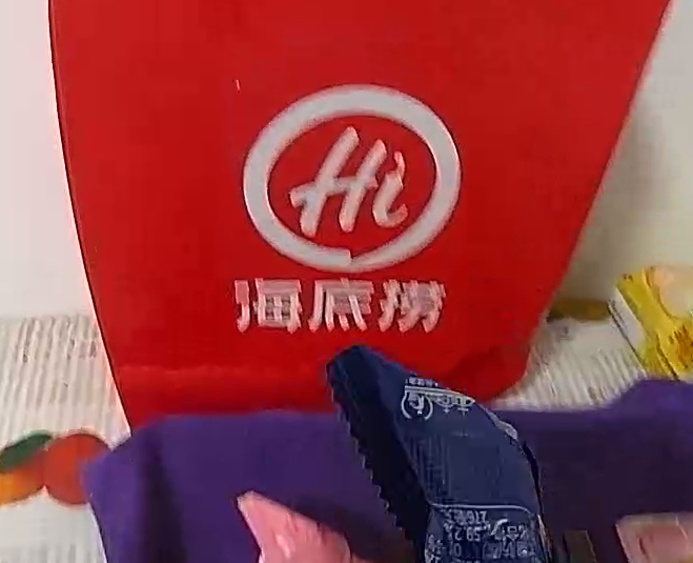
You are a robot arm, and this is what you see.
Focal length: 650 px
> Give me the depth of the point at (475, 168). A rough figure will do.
approx. 25 cm
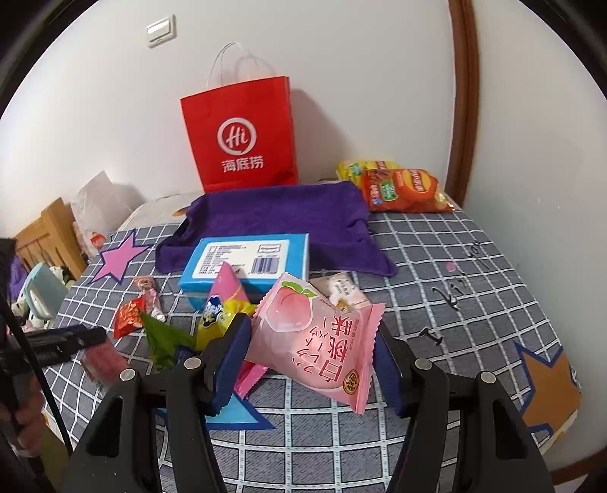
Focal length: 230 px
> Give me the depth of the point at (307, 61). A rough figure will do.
approx. 41 cm
